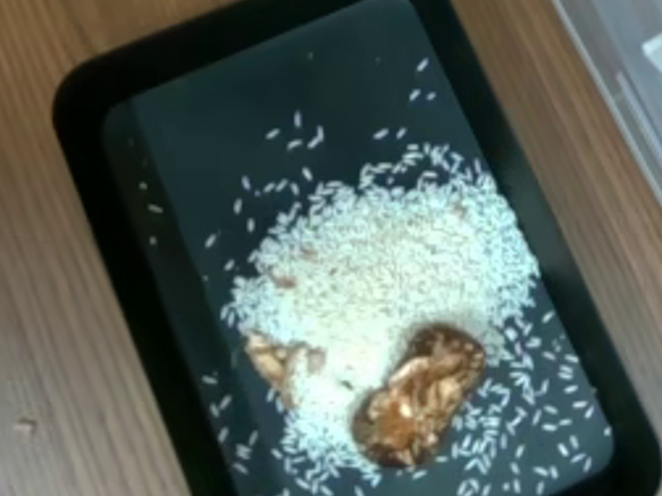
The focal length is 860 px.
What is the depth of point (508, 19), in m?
0.430
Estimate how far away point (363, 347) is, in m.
0.392
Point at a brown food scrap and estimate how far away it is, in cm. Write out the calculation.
Position in the image: (408, 410)
Opposite edges: (378, 460), (459, 331)
Span in the image = √((459 − 378)² + (460 − 331)²) = 152 px
Actual span ≈ 6.7 cm
Distance = focal length × actual span ÷ span in the image = 860 × 6.7 ÷ 152 = 37.9 cm
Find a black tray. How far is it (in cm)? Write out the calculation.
Position in the image: (321, 51)
Opposite edges: (150, 378), (549, 217)
Span in the image = √((549 − 150)² + (378 − 217)²) = 430 px
Actual span ≈ 20.0 cm
Distance = focal length × actual span ÷ span in the image = 860 × 20.0 ÷ 430 = 40.0 cm
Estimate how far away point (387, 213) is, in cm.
40.7
